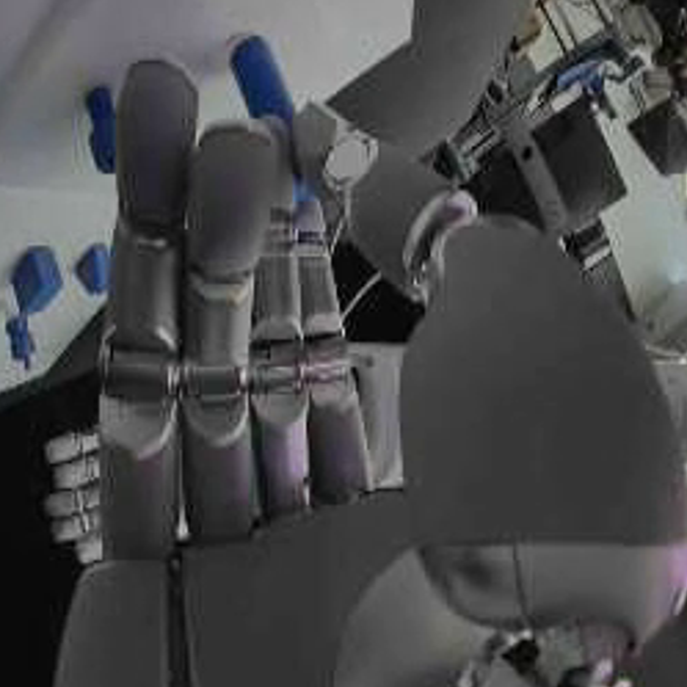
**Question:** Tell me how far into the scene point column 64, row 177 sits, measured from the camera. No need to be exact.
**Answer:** 11 centimeters or so.

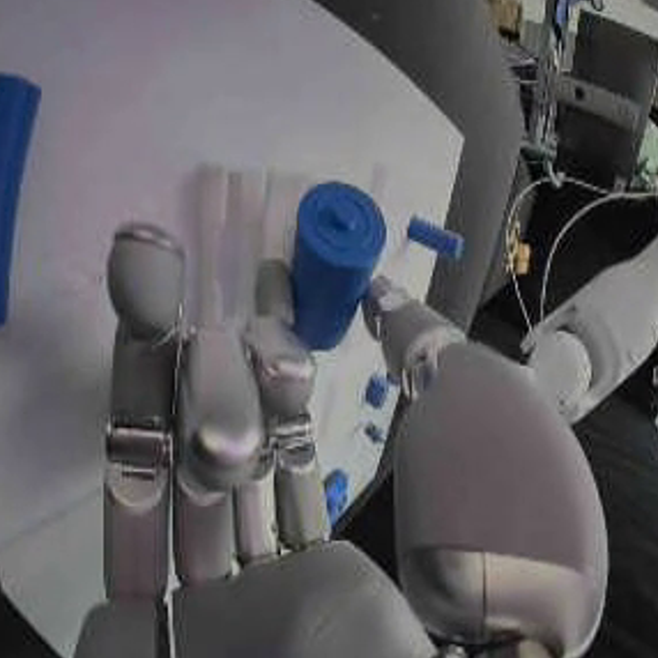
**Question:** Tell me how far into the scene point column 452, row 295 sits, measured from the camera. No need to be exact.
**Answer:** 42 centimeters or so.

